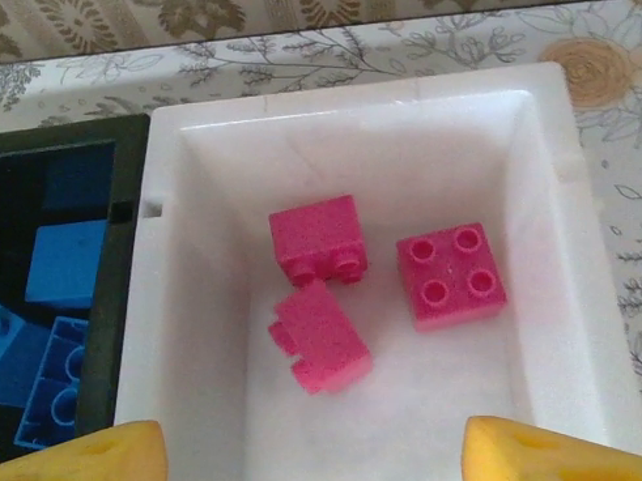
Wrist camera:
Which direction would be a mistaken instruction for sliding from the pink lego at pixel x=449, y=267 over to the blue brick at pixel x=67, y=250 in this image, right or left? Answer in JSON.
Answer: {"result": "right"}
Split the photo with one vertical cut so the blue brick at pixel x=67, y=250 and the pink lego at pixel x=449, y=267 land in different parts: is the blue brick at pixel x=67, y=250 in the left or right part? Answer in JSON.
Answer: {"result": "left"}
